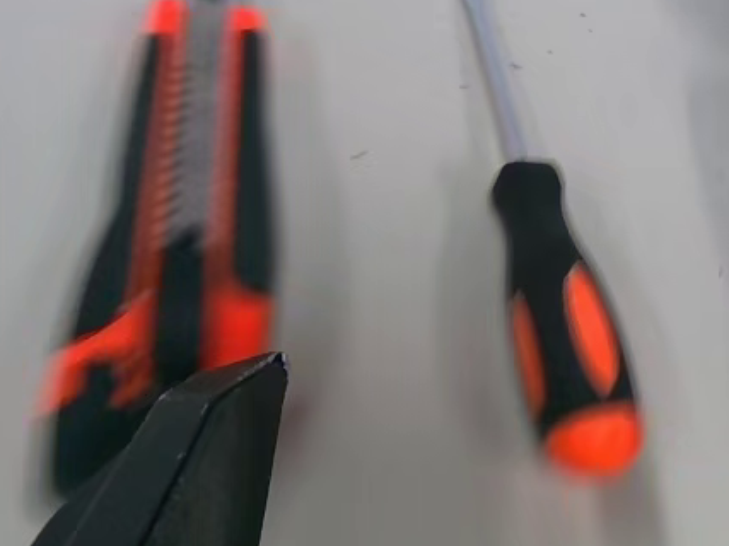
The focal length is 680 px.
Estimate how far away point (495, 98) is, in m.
0.199
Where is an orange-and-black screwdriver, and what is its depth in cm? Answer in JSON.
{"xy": [176, 304], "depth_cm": 13.1}
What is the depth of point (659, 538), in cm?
15.1
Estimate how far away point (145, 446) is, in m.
0.068
